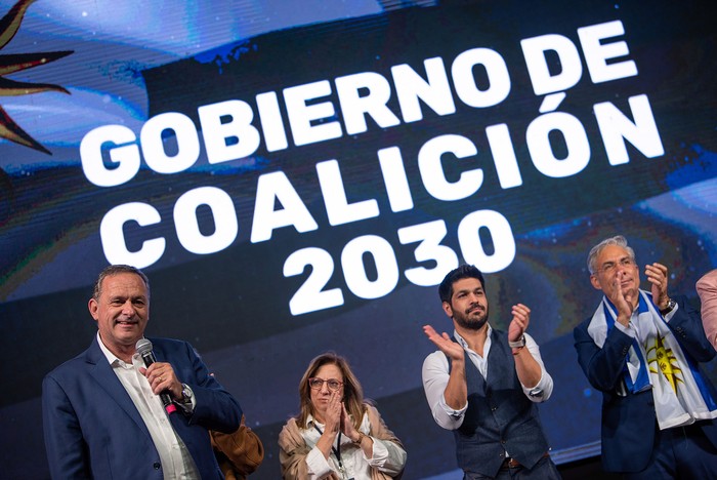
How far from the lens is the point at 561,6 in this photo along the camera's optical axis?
4.82m

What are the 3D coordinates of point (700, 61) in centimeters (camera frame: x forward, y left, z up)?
(477, -195, 102)

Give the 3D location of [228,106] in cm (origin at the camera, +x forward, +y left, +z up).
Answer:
(460, 71, 74)

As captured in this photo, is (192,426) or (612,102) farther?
(612,102)

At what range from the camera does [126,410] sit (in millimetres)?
2666

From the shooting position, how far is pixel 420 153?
181 inches

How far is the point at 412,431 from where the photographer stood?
4.38m

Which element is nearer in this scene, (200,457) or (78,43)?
(200,457)

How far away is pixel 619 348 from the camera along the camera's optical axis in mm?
3326

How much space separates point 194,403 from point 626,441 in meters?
1.78

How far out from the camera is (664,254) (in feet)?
14.9

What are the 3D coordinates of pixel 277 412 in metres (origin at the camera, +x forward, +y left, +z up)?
(4.34, 0.42, -0.90)

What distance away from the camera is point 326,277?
4449mm

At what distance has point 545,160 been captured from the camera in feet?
15.2

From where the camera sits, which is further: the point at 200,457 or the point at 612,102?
the point at 612,102

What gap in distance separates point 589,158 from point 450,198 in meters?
0.82

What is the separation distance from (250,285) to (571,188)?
1830 millimetres

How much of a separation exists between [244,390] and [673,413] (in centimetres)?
212

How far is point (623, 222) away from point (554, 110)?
28.7 inches

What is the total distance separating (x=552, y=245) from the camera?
4.52 meters

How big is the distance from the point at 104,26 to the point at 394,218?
1.92 metres
